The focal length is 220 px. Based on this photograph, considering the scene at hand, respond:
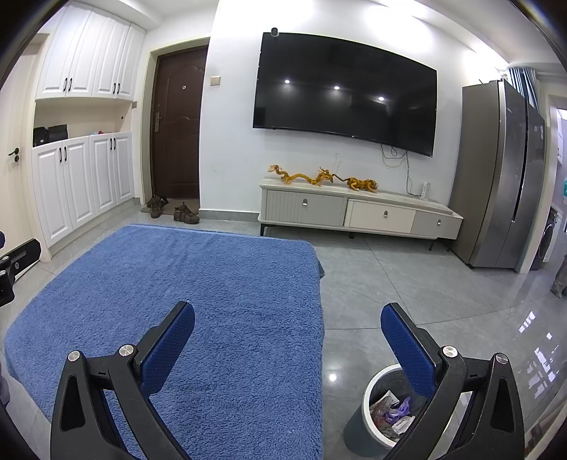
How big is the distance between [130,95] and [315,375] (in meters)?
3.01

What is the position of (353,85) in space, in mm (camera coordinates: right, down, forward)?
(512, -1227, 1337)

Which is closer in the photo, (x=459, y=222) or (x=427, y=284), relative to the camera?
(x=427, y=284)

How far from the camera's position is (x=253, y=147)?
1649mm

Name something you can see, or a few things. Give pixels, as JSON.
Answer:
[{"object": "round grey trash bin", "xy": [372, 414]}, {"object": "steel fridge", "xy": [503, 177]}]

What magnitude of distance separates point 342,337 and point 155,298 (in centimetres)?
76.3

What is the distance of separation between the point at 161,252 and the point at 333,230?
156.4 centimetres

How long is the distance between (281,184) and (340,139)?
62.4cm

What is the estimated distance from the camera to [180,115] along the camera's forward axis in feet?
6.70

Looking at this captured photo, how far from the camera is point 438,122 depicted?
144.5 centimetres

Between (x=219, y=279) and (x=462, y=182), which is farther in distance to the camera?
(x=462, y=182)

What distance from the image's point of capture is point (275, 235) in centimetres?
168.9

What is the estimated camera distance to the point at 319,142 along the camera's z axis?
1.61m

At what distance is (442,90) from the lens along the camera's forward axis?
4.234ft

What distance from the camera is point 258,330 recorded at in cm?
30.0

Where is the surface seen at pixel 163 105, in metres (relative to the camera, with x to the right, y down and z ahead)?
(-1.523, -1.668, 1.976)

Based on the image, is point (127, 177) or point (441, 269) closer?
point (441, 269)

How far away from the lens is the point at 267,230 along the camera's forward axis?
173.3 centimetres
